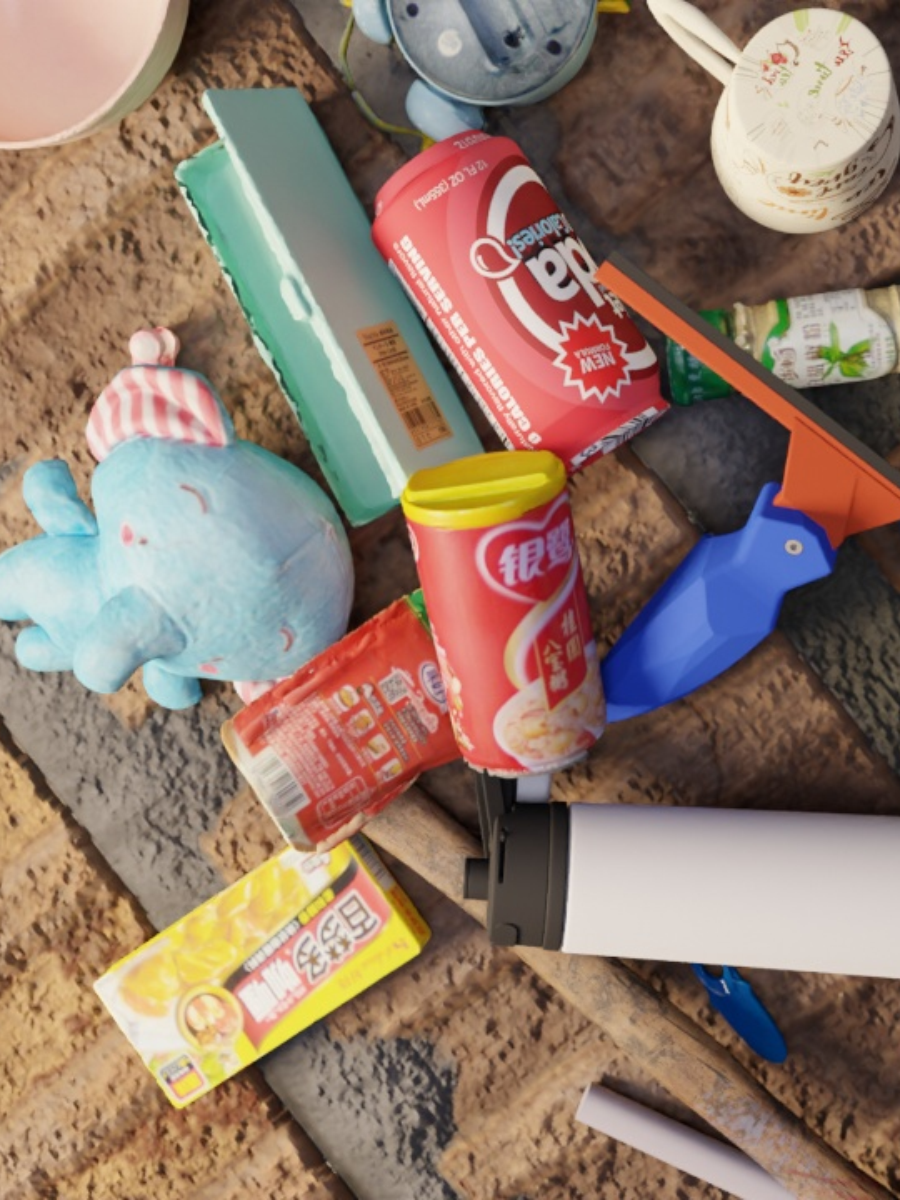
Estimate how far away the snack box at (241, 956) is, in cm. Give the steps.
Opposite edges: (133, 1048), (391, 874)
Physical size ~ 15.0 cm
Size in the image = sqrt((391 - 133)**2 + (1048 - 874)**2) = 311 px
Focal length ~ 1530 px
Distance from the camera = focal length * physical size / size in the image = 1530 * 15.0 / 311 = 73.8 cm
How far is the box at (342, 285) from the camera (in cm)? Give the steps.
Opposite edges: (213, 88), (412, 476)
Physical size ~ 18.9 cm
Size in the image = sqrt((412 - 213)**2 + (476 - 88)**2) = 436 px
Distance from the camera = focal length * physical size / size in the image = 1530 * 18.9 / 436 = 66.3 cm
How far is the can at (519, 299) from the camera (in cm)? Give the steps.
Opposite edges: (418, 154), (614, 449)
Physical size ~ 15.2 cm
Size in the image = sqrt((614 - 418)**2 + (449 - 154)**2) = 354 px
Distance from the camera = focal length * physical size / size in the image = 1530 * 15.2 / 354 = 65.7 cm
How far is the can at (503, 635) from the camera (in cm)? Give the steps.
Opposite edges: (474, 455), (546, 773)
Physical size ~ 13.5 cm
Size in the image = sqrt((546 - 474)**2 + (773 - 455)**2) = 326 px
Distance from the camera = focal length * physical size / size in the image = 1530 * 13.5 / 326 = 63.4 cm
